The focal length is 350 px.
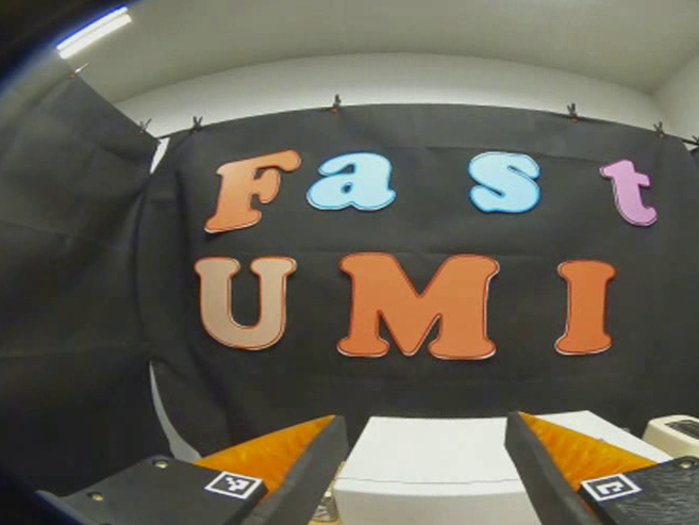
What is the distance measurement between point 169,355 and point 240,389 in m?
0.306

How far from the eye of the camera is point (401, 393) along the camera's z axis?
0.775 m

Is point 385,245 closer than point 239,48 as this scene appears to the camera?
Yes

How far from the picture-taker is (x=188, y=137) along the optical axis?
118.6 cm

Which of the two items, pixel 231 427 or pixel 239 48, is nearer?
pixel 231 427

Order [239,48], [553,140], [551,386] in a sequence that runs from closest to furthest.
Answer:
1. [551,386]
2. [553,140]
3. [239,48]

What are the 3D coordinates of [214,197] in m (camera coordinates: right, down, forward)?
(-0.446, -0.240, 1.035)

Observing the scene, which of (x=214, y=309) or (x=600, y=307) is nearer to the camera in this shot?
(x=600, y=307)

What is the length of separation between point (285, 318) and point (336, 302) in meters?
0.144

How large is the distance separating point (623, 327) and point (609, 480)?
35.69 inches

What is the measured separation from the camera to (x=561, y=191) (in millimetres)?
789

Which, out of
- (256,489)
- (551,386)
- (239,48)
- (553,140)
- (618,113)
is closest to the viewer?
(256,489)

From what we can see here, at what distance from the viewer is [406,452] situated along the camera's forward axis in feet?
1.450

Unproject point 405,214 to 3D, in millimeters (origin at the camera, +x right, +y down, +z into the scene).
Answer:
(143, -142, 864)

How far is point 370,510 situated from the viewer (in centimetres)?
32.4

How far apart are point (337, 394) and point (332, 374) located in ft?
0.206

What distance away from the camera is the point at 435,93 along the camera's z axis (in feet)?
4.526

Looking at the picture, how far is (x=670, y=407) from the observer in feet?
1.917

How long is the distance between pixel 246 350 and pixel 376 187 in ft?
1.996

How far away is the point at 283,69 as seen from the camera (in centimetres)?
154.1

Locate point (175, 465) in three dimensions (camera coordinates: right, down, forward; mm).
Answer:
(-65, 75, 86)

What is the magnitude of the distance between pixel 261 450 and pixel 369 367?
0.720 m

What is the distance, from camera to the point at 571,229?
757mm
